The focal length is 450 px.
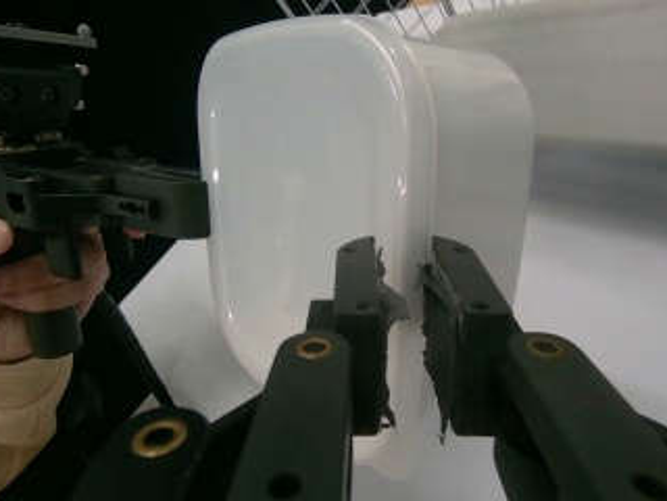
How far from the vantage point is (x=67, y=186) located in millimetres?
191

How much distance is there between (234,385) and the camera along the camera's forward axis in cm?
33.6

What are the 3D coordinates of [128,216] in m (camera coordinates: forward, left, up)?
(0.191, 0.084, 0.014)

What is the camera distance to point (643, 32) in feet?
0.91

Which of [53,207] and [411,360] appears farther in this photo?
[53,207]

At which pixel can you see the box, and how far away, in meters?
(309, 178), 0.152 meters

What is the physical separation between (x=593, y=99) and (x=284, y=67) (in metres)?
0.22

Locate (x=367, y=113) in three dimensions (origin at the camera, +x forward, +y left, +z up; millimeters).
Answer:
(111, -9, 34)

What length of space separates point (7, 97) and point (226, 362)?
223 millimetres

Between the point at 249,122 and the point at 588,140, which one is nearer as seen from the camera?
the point at 249,122

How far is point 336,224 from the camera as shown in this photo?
0.14m

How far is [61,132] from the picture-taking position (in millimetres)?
238

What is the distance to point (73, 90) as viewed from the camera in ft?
0.77

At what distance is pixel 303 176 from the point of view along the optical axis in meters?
0.15

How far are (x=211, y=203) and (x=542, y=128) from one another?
0.21m

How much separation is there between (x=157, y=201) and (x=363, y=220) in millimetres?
100

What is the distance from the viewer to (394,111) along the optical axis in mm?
100
